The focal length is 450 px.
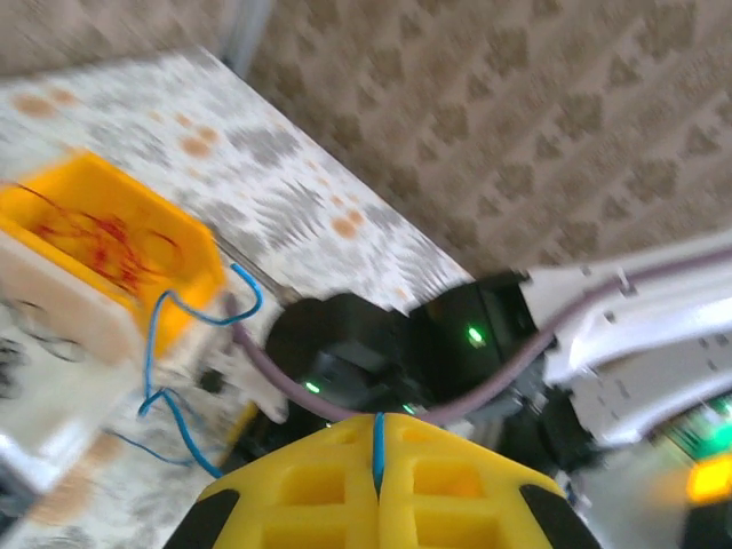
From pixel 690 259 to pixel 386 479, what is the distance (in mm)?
287

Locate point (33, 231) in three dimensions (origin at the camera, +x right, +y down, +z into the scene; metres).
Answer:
(-0.310, -0.040, 0.407)

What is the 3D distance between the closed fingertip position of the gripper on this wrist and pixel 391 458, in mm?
22

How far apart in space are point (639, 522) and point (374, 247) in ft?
1.806

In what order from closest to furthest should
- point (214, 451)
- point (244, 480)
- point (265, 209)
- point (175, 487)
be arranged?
point (244, 480) < point (175, 487) < point (214, 451) < point (265, 209)

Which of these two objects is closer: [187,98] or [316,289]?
[316,289]

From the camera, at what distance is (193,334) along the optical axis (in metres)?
0.456

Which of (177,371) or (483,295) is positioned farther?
(177,371)

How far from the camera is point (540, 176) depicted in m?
0.702

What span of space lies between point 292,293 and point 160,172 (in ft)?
0.745

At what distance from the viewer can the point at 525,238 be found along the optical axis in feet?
2.505

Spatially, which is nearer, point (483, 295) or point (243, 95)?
point (483, 295)

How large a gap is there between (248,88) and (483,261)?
1.697 feet

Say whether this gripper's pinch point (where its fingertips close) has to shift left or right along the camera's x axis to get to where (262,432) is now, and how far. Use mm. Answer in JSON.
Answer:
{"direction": "left", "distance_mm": 80}

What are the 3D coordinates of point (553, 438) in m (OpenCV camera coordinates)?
(0.210, 0.187, 0.507)

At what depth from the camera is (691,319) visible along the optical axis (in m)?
0.271

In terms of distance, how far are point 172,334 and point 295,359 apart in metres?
0.205

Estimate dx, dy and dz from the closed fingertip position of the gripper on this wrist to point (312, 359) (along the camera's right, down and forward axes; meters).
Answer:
(-0.033, 0.012, 0.153)

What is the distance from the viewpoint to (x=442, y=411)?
254mm

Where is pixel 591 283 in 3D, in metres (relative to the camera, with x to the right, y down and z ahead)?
(0.139, 0.005, 0.278)

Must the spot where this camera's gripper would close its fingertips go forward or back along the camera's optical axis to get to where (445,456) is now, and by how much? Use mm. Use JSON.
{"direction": "back", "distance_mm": 21}

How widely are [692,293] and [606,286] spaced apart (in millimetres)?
48

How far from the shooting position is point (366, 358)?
255 millimetres

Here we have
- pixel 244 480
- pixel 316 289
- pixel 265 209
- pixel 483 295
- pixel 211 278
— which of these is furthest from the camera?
pixel 265 209

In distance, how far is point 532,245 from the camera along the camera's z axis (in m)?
0.763

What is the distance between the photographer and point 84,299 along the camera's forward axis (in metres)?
0.345

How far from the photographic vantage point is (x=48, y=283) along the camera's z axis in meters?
0.344
